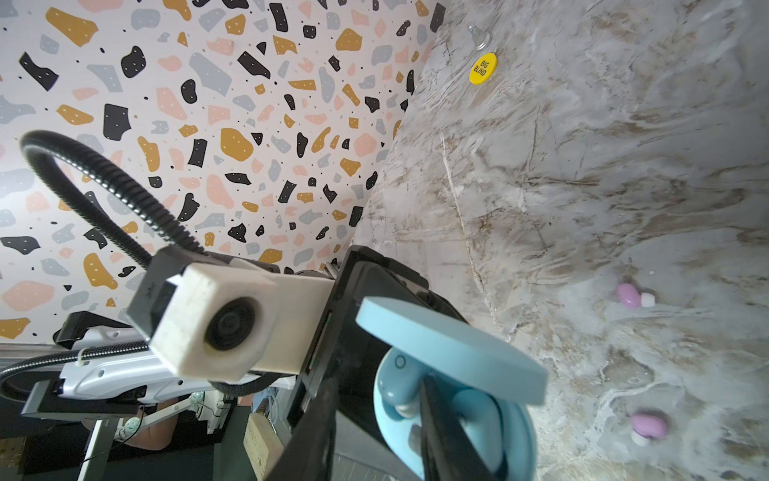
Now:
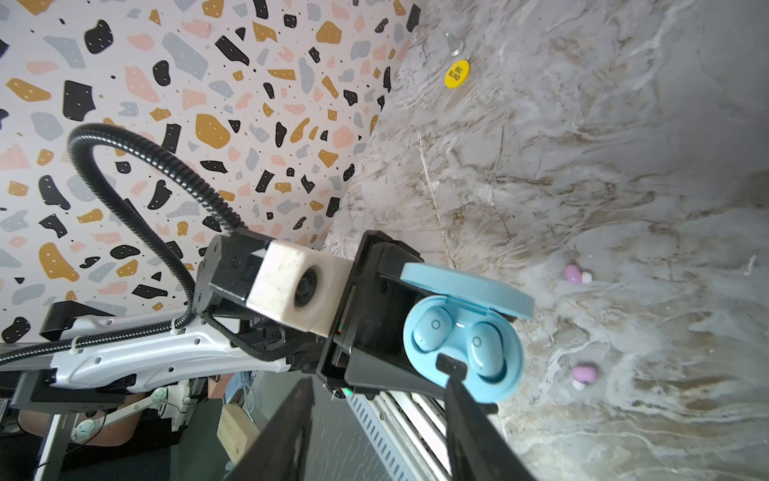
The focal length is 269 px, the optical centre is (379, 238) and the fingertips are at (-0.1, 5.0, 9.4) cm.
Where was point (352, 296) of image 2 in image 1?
[326, 327]
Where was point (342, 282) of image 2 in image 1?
[316, 309]
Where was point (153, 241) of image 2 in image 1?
[138, 255]
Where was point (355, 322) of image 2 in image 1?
[324, 361]
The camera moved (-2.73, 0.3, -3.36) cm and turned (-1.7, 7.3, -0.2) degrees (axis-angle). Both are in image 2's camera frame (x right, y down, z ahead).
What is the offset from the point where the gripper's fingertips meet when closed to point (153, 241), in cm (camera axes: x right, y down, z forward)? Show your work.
Match in image 1: (138, 255)
Lens distortion: small
Without the rotation = (138, 255) rotated by (1.7, -7.3, 0.2) degrees = (68, 248)
Parallax in x = 68 − 153 = -85 px
Pixels from centre = 68 − 379 = -311 px
Depth = (focal length × move right − pixels from centre × move ahead) / parallax = (269 × (-2.73) − (-311) × (-3.36)) / (-85) = (-734.37 − 1044.96) / (-85) = -1779.33 / (-85) = 20.9 cm
Right of the camera = (x − centre x) × depth / focal length = (153 − 379) × 20.9 / 269 = -17.6 cm
Down from the camera = (y − centre y) × depth / focal length = (241 − 238) × 20.9 / 269 = 0.2 cm
Offset = (right, down, depth) − fingertips = (-17.6, 0.2, 20.9) − (-0.1, 5.0, 9.4) = (-17.5, -4.8, 11.5) cm
Would the fingertips close on that exact spot? no
